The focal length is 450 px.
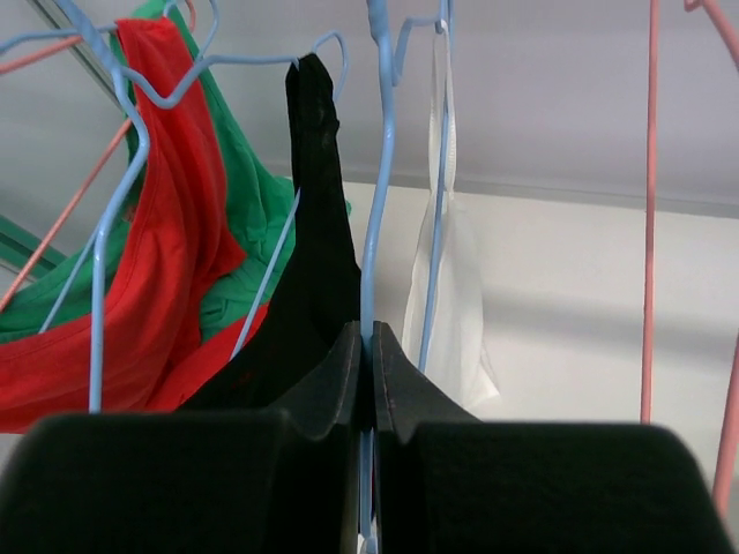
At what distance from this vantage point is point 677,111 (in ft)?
1.597

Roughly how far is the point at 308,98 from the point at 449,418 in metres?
0.271

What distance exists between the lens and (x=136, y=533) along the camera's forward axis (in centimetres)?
2.9

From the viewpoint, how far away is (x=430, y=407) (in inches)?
3.19

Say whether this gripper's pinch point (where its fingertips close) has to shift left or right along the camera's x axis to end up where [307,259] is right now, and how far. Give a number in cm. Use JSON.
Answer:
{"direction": "left", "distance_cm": 4.3}

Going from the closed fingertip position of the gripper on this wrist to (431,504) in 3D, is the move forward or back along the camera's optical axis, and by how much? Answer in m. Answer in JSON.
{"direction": "back", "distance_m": 0.117}

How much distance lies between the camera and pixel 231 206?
542mm

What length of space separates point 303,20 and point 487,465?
1.884ft

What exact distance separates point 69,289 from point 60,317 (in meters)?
0.023

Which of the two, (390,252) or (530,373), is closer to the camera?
(530,373)

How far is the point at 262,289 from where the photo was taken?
560mm

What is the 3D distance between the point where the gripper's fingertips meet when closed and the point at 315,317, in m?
0.194

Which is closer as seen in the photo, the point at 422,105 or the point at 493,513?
the point at 493,513

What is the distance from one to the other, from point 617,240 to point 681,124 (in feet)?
0.482

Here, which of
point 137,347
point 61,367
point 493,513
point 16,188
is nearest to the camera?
point 493,513

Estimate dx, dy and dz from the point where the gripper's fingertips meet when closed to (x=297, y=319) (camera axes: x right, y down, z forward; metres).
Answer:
(-0.050, 0.007, 0.163)

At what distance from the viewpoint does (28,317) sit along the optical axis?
331mm

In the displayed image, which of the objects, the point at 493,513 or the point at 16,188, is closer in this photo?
the point at 493,513

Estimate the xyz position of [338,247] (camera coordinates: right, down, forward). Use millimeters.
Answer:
(-26, -28, 363)

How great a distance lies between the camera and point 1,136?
1.751 ft

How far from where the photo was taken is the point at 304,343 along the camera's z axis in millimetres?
325

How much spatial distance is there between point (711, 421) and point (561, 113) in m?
0.371

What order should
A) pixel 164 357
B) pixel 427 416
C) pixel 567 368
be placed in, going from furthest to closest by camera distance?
1. pixel 567 368
2. pixel 164 357
3. pixel 427 416

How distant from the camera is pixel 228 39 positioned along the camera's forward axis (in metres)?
0.557

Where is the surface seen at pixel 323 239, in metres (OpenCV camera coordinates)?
(-0.035, -0.032, 0.337)

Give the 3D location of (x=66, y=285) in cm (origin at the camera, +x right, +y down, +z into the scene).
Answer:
(-21.8, 0.2, 31.9)
